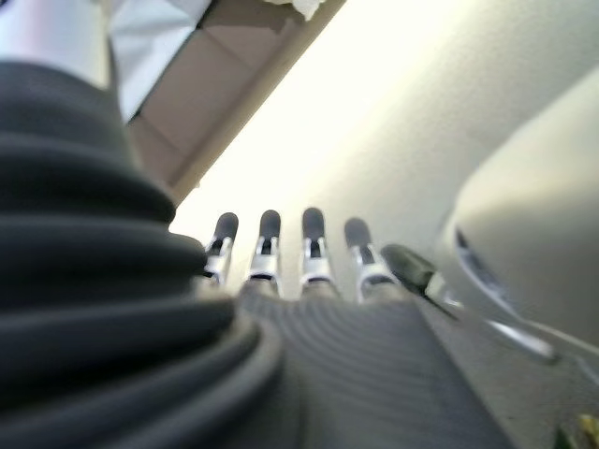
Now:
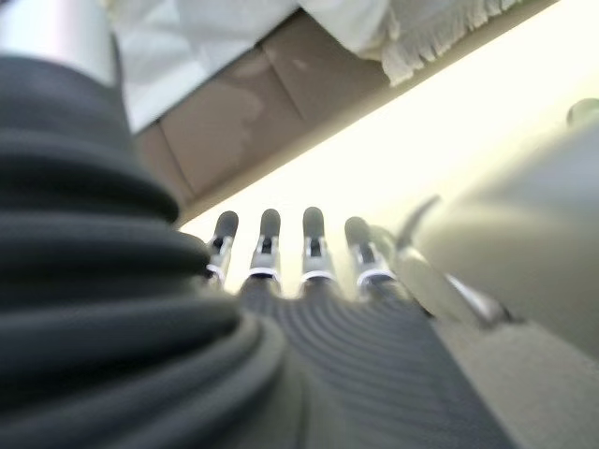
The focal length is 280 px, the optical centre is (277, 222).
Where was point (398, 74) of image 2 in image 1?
[308, 8]
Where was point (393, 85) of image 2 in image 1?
[308, 20]
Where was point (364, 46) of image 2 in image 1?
out of view
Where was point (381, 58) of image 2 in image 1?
[292, 1]
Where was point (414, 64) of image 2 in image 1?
out of view
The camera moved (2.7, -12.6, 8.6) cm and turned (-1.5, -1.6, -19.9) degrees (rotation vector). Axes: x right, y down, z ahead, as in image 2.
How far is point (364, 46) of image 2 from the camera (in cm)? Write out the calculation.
Match in image 1: out of view, so can't triangulate
Estimated depth ~ 31.3 cm
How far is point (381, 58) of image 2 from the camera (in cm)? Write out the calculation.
Match in image 1: (292, 1)
Lens distortion: small
With the camera's turn undone = (292, 1) rotated by (1.5, 1.6, 19.9) degrees = (378, 8)
Disparity in y = 8 - 58 = -50 px
Pixels from centre = 8 - 222 = -214 px
Depth = (focal length * move down - pixels from centre * move ahead) / disparity = (280 * (-12.6) - (-214) * 8.6) / (-50) = (-3528 - (-1840.4)) / (-50) = -1687.6 / (-50) = 33.8 cm
